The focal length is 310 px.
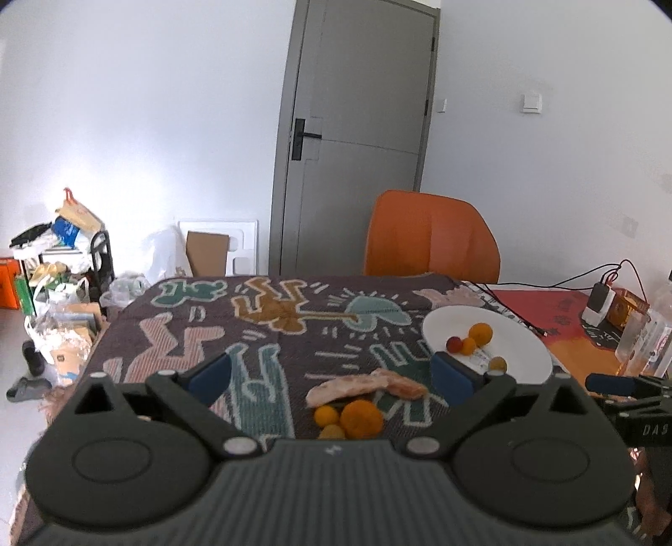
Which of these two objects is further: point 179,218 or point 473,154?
point 179,218

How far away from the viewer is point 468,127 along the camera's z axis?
134.6 centimetres

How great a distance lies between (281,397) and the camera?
315mm

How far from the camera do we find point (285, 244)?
5.953 ft

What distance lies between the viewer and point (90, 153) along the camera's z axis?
1.296 meters

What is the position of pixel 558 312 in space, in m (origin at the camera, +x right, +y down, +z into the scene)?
(0.559, 0.079, 0.618)

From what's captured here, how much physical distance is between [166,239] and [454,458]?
169.3 centimetres

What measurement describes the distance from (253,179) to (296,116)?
1.396 ft

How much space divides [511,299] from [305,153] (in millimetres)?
1358

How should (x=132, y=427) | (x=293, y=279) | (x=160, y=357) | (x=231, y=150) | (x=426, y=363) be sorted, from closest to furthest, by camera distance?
1. (x=132, y=427)
2. (x=160, y=357)
3. (x=426, y=363)
4. (x=293, y=279)
5. (x=231, y=150)

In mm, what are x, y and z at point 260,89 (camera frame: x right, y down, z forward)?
(-386, -1029, 1424)

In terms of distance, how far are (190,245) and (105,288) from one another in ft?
1.917

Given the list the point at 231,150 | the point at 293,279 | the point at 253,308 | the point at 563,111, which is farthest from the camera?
the point at 231,150

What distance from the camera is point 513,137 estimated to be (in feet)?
3.474

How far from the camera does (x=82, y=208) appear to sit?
1360 millimetres

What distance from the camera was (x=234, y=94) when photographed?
1.405 metres

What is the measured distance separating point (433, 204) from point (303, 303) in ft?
2.101

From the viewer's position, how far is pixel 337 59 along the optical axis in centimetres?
142.7

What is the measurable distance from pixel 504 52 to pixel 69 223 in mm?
2391

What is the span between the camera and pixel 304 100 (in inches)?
58.92

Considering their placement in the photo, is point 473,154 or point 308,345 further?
point 473,154

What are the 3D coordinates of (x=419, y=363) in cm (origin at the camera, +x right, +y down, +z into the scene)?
(11.8, 11.2, 39.9)

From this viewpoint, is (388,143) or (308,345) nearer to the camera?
(308,345)
